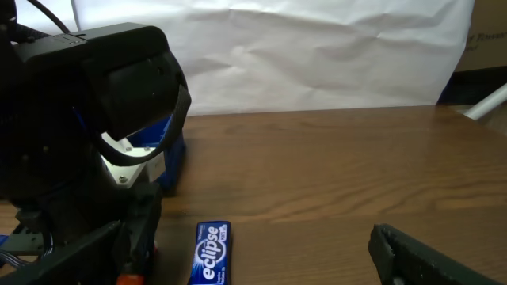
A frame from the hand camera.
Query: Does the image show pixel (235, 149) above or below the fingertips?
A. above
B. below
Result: A
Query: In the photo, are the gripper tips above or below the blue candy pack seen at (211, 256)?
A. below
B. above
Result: B
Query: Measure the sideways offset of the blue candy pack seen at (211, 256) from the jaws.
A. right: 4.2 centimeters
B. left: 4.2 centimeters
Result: B
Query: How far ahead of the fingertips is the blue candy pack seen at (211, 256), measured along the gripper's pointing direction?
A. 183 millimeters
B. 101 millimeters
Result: B
